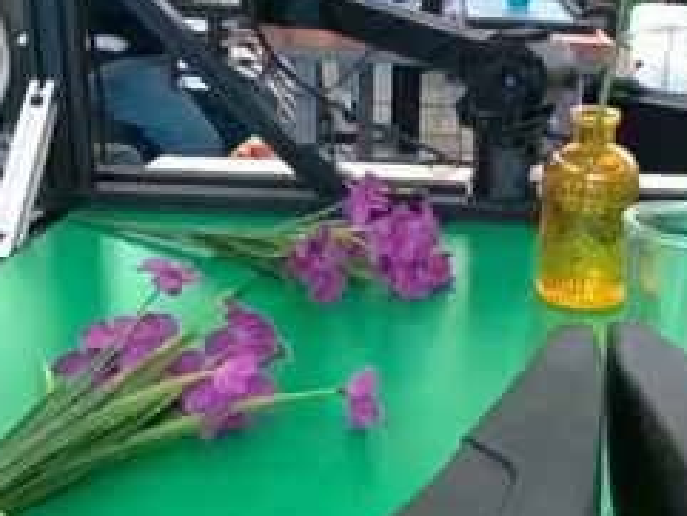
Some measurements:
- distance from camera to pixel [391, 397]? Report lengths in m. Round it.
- 0.49 meters.
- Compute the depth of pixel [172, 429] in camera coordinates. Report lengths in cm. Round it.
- The depth is 44 centimeters.
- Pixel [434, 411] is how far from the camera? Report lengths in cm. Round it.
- It's 47 centimeters away.
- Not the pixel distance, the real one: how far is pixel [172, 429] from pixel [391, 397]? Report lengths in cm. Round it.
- Looks like 12 centimeters.
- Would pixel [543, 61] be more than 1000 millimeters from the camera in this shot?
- No.
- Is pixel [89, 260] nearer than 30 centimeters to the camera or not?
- No.
